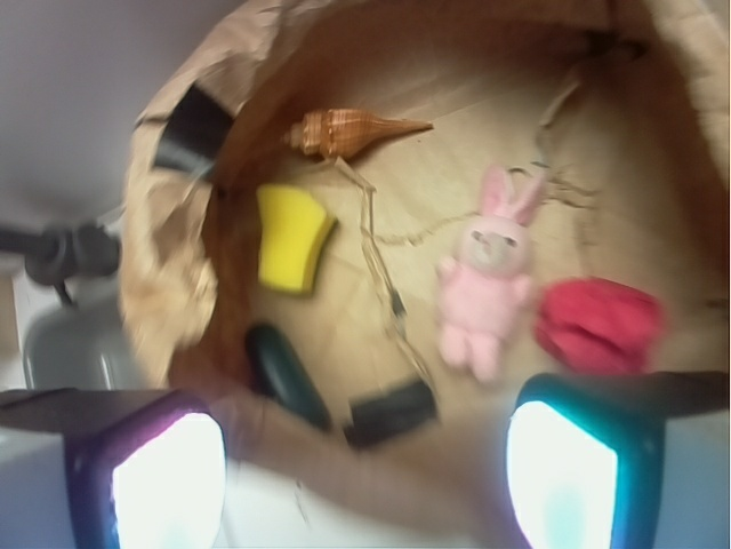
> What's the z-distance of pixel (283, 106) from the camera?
around 216 millimetres
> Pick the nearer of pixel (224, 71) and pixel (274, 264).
pixel (224, 71)
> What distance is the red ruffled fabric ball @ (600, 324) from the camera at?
around 148 millimetres
